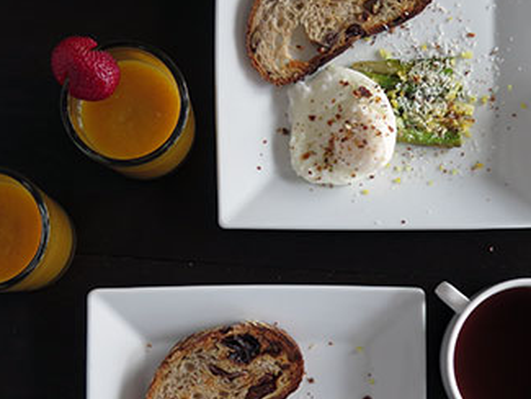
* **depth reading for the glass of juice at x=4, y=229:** 639 millimetres.
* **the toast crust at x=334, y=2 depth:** 660 millimetres.
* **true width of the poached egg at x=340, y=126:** 69 millimetres.
